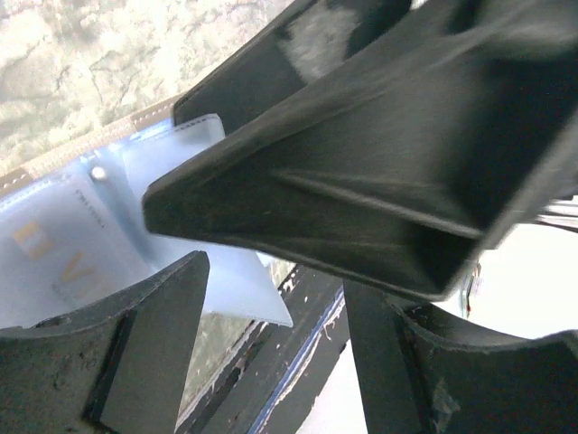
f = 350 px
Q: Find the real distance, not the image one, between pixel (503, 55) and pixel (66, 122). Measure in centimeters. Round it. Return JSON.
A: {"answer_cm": 14}
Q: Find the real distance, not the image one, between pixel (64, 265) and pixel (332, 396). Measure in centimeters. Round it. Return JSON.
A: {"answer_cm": 26}
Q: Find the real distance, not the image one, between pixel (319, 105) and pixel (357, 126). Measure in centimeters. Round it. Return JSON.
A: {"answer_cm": 1}
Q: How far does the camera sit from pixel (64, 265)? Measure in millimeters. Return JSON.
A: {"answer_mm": 129}
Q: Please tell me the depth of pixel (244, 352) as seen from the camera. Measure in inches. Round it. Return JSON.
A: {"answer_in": 9}
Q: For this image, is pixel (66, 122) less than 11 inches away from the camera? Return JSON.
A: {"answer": true}
